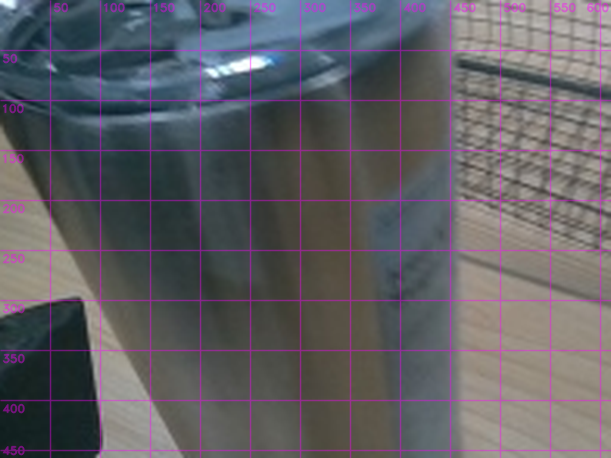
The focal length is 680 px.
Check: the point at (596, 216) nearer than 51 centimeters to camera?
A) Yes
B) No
A
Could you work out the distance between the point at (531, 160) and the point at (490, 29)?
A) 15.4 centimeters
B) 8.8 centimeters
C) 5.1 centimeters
A
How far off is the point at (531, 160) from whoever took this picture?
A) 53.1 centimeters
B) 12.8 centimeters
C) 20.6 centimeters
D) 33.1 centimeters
D
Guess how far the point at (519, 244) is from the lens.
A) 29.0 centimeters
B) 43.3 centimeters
A
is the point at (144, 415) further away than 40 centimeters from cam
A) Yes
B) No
B
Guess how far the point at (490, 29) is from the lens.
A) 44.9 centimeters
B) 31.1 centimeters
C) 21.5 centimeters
A
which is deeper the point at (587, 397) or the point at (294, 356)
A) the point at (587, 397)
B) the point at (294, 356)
A
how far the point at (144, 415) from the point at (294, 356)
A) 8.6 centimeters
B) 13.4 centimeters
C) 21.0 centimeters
B
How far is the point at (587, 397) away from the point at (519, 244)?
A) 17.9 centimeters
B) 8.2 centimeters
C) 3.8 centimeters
B
